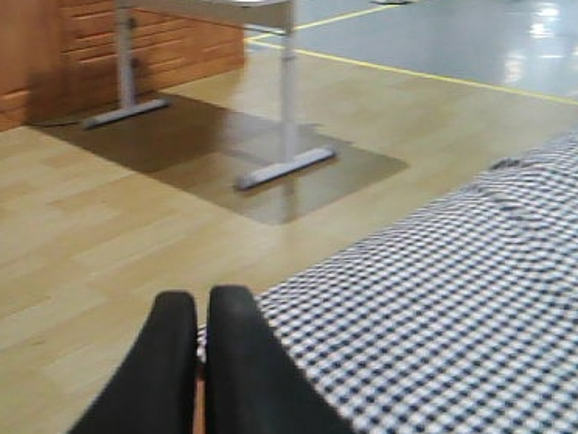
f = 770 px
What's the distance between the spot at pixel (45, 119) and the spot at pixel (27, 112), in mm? 104
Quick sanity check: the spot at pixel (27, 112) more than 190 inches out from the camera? no
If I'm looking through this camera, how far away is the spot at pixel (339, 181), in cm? 273.1
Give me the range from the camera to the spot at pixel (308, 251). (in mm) 2253
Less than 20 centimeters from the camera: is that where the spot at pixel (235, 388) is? yes
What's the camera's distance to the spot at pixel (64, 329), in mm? 1860
